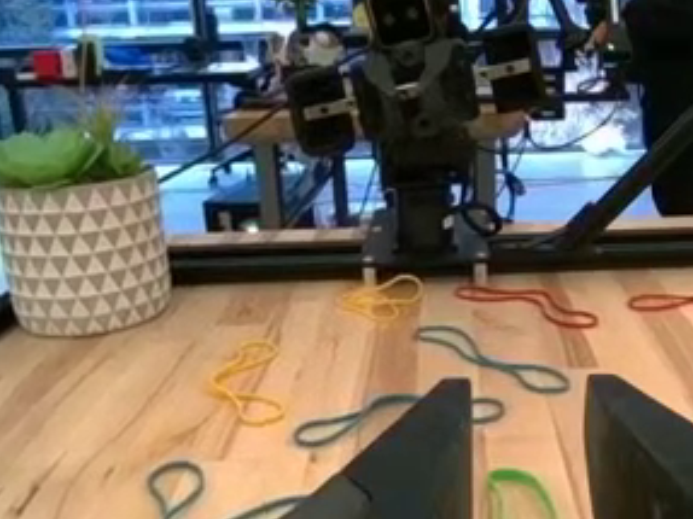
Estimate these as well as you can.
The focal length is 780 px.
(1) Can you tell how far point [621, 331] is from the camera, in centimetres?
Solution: Relative to the camera, point [621, 331] sits at a depth of 60.6cm.
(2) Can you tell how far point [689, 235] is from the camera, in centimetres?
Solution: Relative to the camera, point [689, 235] sits at a depth of 78.4cm.
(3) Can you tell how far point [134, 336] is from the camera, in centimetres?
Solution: Relative to the camera, point [134, 336] sits at a depth of 68.1cm.
